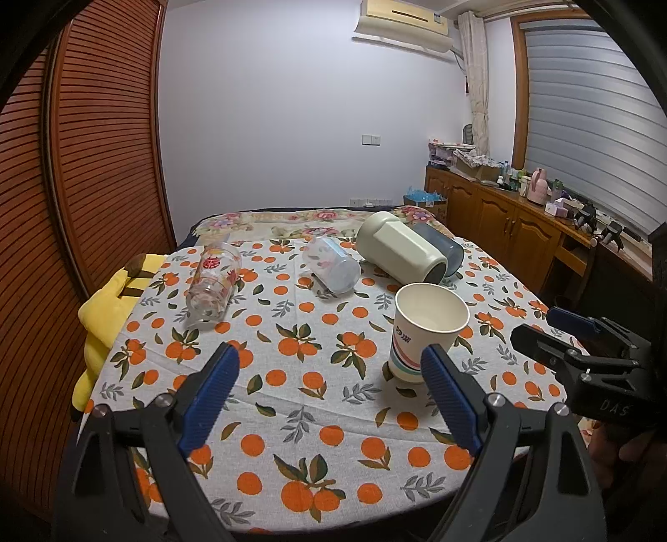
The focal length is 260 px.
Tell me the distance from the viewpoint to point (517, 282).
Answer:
40.9 cm
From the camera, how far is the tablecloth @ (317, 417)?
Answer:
20.4 cm
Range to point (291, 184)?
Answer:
214.6 cm
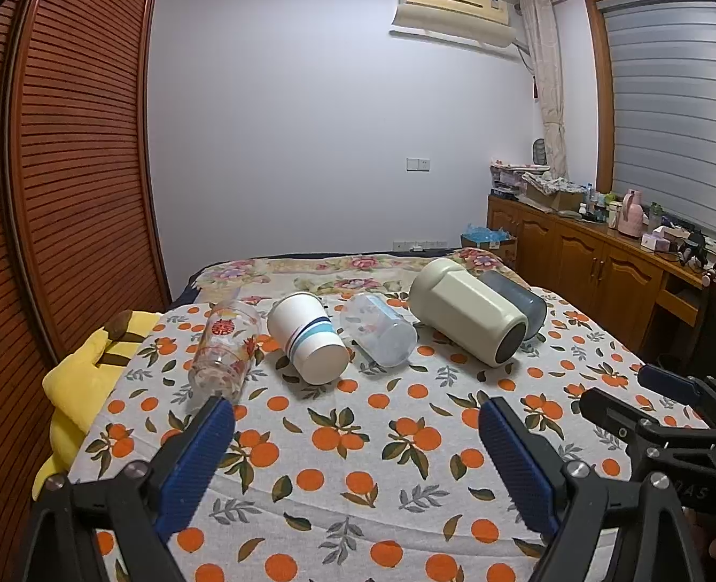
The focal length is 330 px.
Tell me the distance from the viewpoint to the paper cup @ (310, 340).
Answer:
30.7 cm
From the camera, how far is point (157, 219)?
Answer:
200.5 cm
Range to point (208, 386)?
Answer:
27.4 cm
